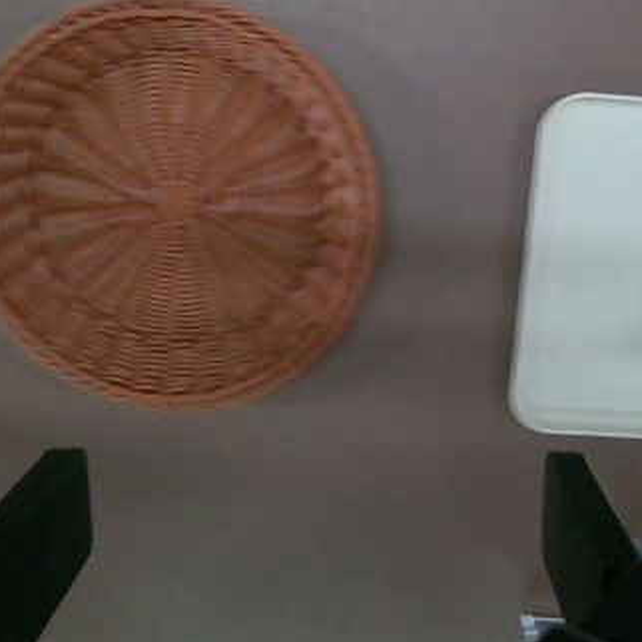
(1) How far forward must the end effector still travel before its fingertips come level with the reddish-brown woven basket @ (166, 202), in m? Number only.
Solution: 0.414
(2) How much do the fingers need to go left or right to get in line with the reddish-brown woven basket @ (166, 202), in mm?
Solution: left 144
